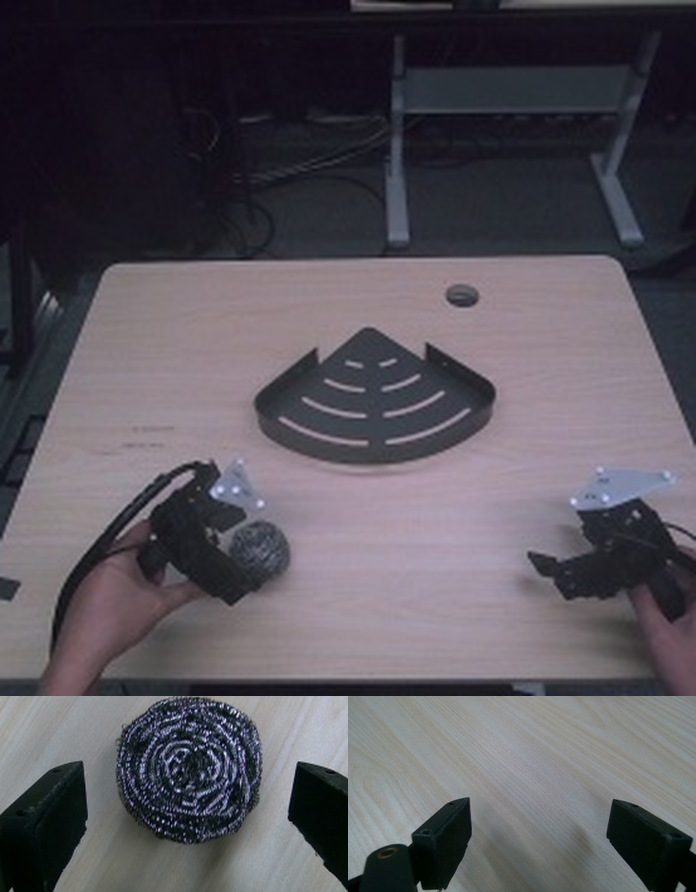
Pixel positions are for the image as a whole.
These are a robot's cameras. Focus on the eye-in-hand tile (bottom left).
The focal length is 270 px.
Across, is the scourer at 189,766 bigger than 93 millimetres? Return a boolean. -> false
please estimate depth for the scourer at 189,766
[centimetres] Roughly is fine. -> about 10 centimetres
